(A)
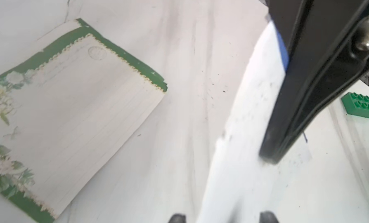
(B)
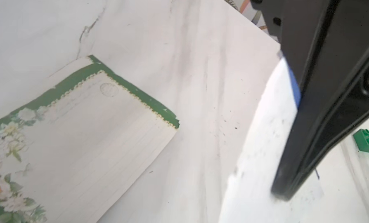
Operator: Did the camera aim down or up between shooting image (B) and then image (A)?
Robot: down
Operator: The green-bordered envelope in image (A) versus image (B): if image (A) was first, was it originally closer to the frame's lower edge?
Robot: no
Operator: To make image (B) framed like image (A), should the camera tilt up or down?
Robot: down
